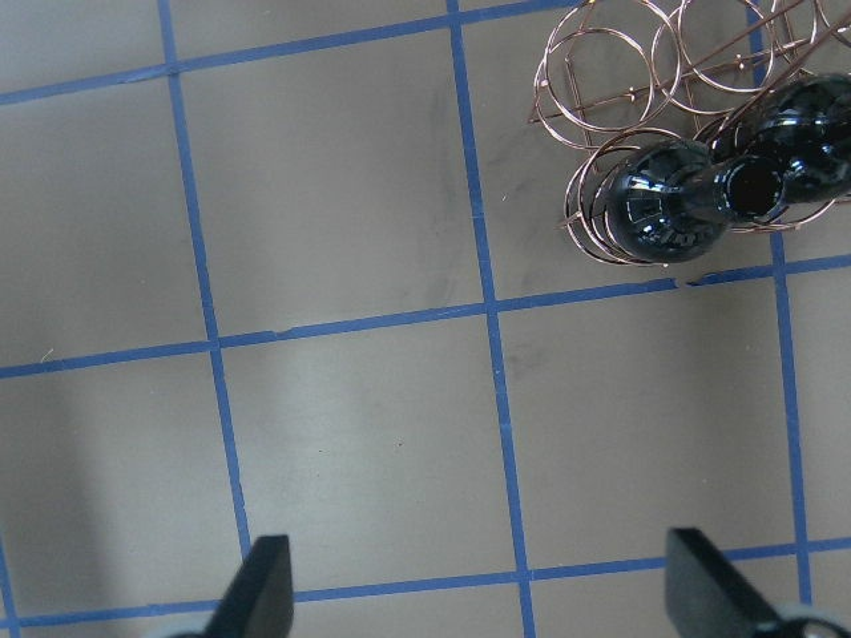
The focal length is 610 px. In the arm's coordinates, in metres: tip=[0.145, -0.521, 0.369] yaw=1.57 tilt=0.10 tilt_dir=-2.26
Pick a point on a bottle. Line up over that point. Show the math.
Bottle: pixel (672, 205)
Spot straight below the gripper: (478, 373)
Offset right in the image ≈ 0.108 m
Offset up in the image ≈ 0.114 m
Image right, in the arm's axes = (cos(yaw), sin(yaw)) = (cos(1.57), sin(1.57)) = (0.001, 1.000)
Image up, in the arm's axes = (-sin(yaw), cos(yaw)) = (-1.000, 0.001)
Move = offset right × image right + offset up × image up = 0.108 × (0.001, 1.000) + 0.114 × (-1.000, 0.001) = (-0.114, 0.108) m
Target = tip + move = (0.145, -0.521) + (-0.114, 0.108) = (0.031, -0.413) m
Length of the move = √((-0.114)² + 0.108²) = 0.157 m
Lined up before moving (within 0.02 m)? 0.157 ≥ 0.02, so no
